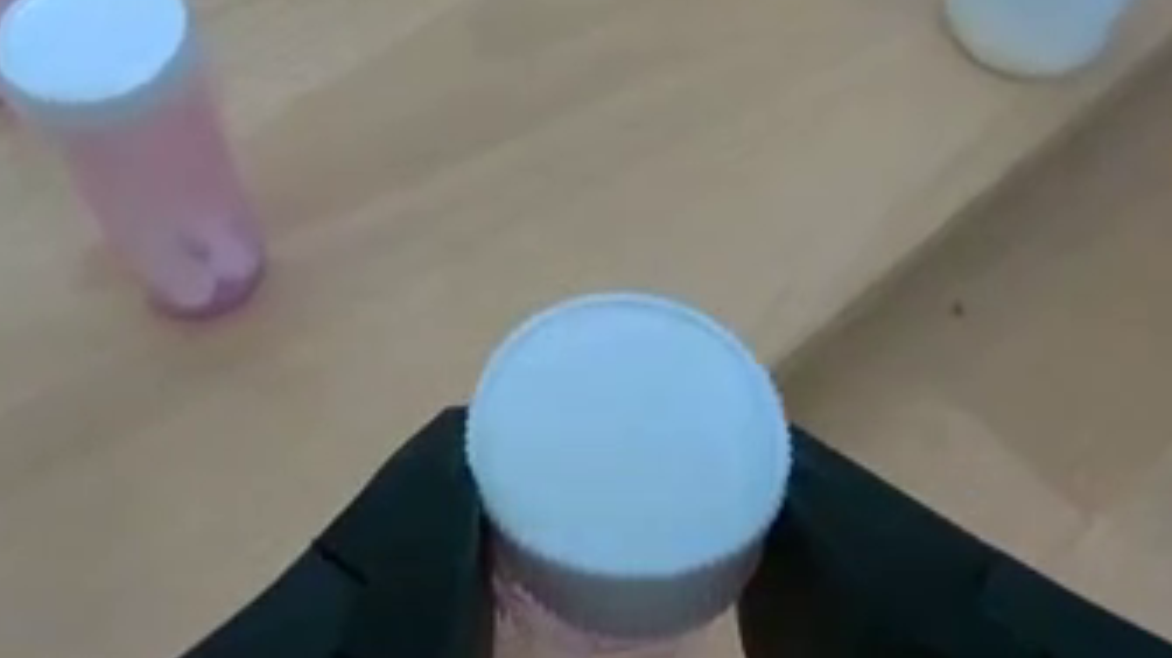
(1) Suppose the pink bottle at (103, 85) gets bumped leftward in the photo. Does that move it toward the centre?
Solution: No
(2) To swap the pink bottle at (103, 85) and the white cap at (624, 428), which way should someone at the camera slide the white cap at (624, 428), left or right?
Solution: Left
